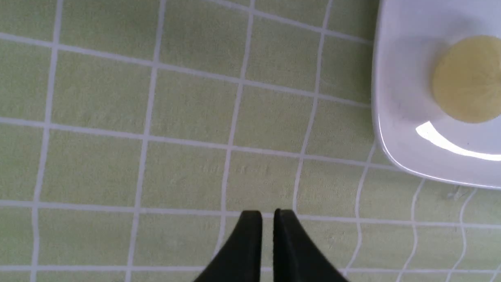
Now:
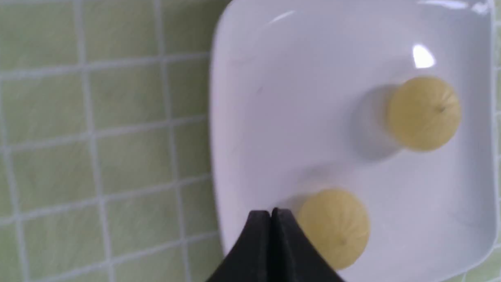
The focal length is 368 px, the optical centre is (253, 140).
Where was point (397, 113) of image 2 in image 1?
out of view
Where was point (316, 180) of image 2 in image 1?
[462, 30]
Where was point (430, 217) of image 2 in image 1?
out of view
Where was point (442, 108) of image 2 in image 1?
out of view
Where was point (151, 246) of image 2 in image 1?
[289, 17]
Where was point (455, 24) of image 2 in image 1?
out of view
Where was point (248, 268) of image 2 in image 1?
on the gripper
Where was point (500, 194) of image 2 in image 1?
out of view
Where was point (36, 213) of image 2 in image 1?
out of view
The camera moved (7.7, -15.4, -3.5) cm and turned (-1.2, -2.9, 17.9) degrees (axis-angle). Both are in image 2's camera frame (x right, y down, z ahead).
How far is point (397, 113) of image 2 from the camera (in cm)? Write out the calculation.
Match in image 1: out of view, so can't triangulate
Depth ≈ 28.0 cm
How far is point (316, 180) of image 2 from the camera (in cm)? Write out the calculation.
Match in image 1: (462, 30)
Lens distortion: small
Corrected for the turn = (462, 30) rotated by (1.2, 2.9, -17.9) degrees = (442, -46)
Shift in y = -46 − 180 = -226 px
Pixels from centre = -46 − 140 = -186 px
Depth = (focal length × move down − pixels from centre × move ahead) ÷ shift = (368 × (-15.4) − (-186) × (-3.5)) ÷ (-226) = (-5667.2 − 651) ÷ (-226) = -6318.2 ÷ (-226) = 28.0 cm
